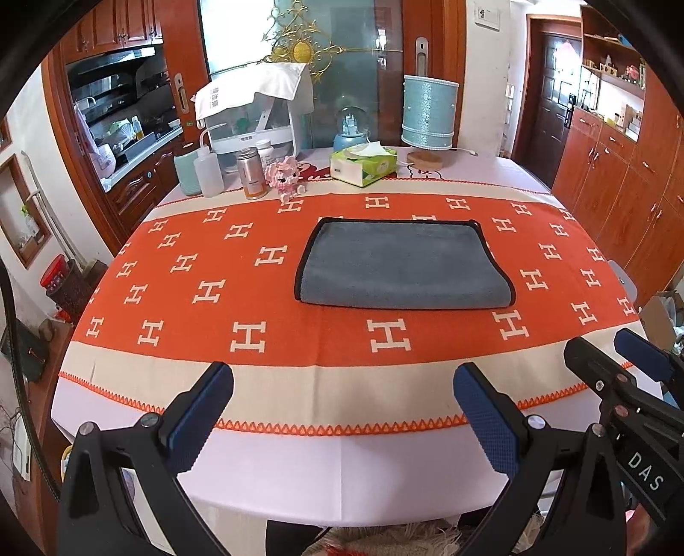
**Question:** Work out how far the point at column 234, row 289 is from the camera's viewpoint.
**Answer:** Approx. 37.4 cm

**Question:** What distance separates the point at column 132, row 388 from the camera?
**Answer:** Approx. 26.5 cm

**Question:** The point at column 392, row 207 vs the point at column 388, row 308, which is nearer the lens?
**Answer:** The point at column 388, row 308

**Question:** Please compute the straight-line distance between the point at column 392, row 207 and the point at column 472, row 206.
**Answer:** Approx. 18.0 cm

